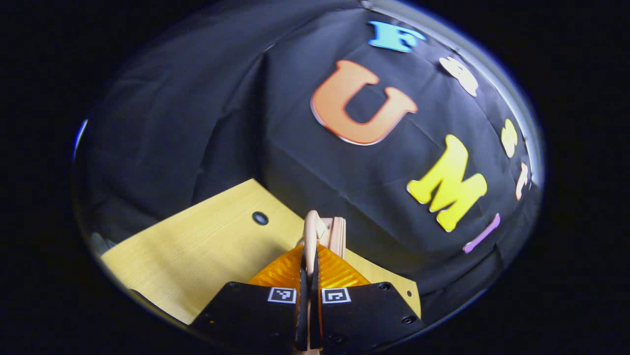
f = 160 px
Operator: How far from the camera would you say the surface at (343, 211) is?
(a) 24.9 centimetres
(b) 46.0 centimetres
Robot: (b) 46.0 centimetres
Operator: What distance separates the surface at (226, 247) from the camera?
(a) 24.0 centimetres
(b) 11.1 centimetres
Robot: (a) 24.0 centimetres
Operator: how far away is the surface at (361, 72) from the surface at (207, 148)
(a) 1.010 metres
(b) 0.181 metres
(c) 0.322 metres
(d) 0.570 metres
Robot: (d) 0.570 metres
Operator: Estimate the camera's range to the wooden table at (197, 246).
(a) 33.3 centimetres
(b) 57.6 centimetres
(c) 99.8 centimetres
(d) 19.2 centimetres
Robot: (d) 19.2 centimetres
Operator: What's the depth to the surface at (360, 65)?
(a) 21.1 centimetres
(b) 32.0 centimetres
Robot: (b) 32.0 centimetres
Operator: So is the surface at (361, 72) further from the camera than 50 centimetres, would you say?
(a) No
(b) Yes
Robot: (a) No
